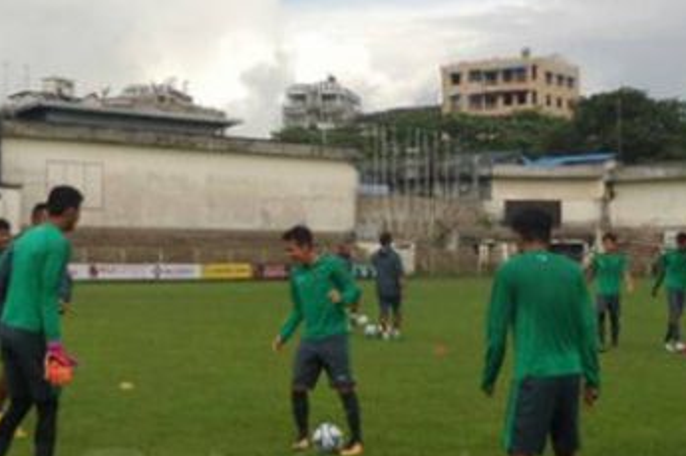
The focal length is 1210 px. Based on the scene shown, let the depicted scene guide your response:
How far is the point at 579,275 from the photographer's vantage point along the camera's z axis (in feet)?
23.4

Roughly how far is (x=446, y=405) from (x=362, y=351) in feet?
20.4

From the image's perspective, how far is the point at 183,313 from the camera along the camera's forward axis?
1128 inches

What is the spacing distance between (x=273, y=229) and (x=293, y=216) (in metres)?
1.55

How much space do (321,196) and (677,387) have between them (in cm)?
5528

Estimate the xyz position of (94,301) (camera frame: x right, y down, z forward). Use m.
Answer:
(-7.02, 2.08, 33.88)

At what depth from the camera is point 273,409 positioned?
12620 mm

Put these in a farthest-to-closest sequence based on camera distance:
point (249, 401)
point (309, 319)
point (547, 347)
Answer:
point (249, 401), point (309, 319), point (547, 347)

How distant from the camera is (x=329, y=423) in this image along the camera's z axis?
38.4ft

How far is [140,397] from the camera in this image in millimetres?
13498

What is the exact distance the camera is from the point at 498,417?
12319mm

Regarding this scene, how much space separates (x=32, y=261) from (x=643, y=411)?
7180 millimetres

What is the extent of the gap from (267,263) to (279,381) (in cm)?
4155

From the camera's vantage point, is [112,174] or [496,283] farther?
[112,174]

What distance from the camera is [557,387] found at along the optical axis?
23.2 feet

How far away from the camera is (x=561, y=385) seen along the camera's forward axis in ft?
23.2

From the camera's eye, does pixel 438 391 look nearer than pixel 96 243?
Yes

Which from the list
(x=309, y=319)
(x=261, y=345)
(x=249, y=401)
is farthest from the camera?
(x=261, y=345)

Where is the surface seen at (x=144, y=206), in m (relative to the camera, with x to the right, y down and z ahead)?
(-10.24, -1.12, 61.83)

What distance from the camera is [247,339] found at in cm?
2141

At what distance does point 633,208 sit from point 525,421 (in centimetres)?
6762

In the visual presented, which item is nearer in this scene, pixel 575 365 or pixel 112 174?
pixel 575 365

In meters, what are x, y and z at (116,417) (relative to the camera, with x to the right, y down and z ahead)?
(-2.27, 1.89, 12.04)
